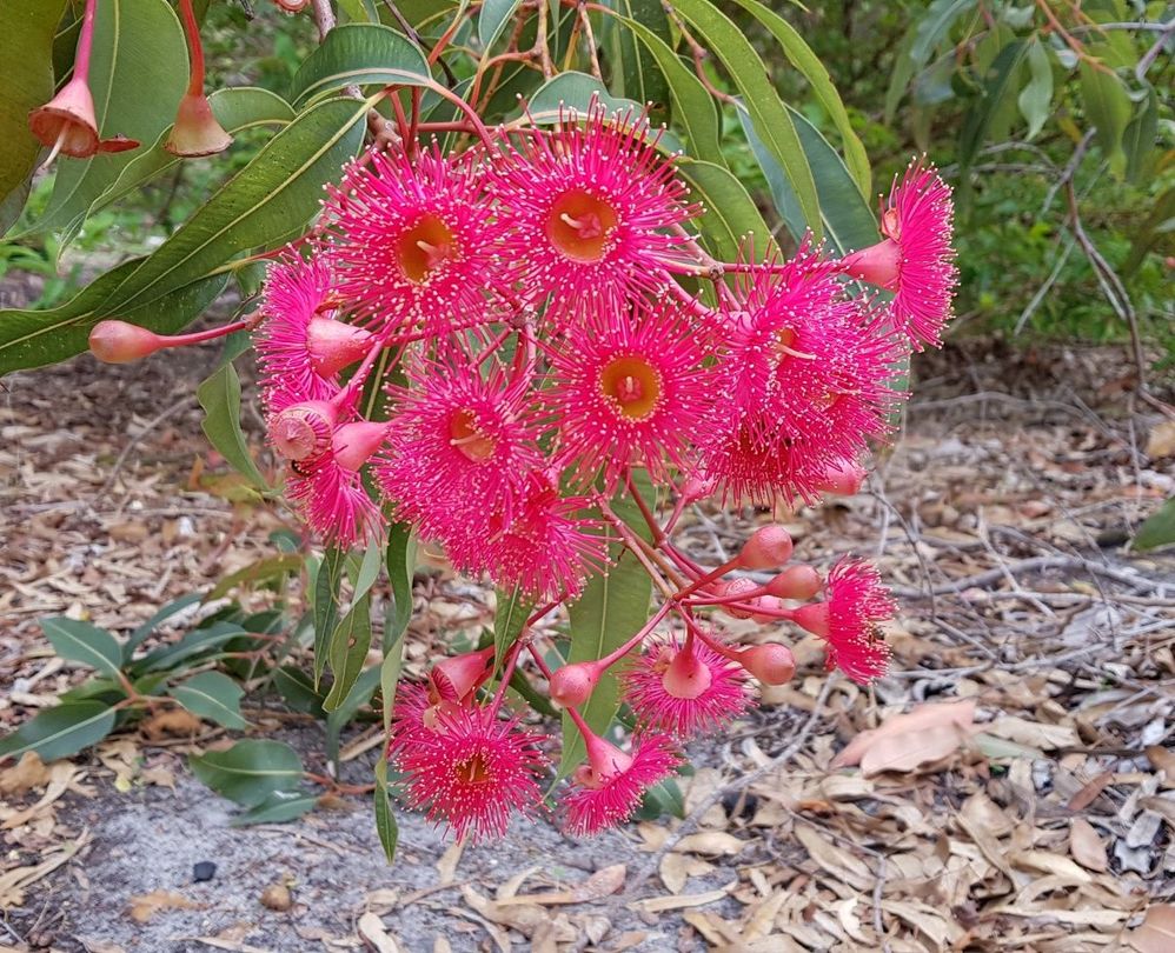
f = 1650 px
From this photo, how wide is the pink flower bud at (123,342)? I need it in meters.
Answer: About 0.011 m.
Looking at the picture, what's the actual width of the thin dry stick at (725,793)? I need it in meters.
Answer: About 0.005 m.
Find the distance between the dry fallen leaf at (910,728) and the camera. I need it in meters.
Answer: About 0.820 m.
So how long's the pink flower bud at (123,342)? I need it in meters.
Answer: About 0.021 m.
Along its longest axis, how long is the dry fallen leaf at (910,728)? I need it in meters.
Answer: About 0.076 m.
Between the thin dry stick at (725,793) and the pink flower bud at (123,342), which is at greater depth?
Answer: The thin dry stick.
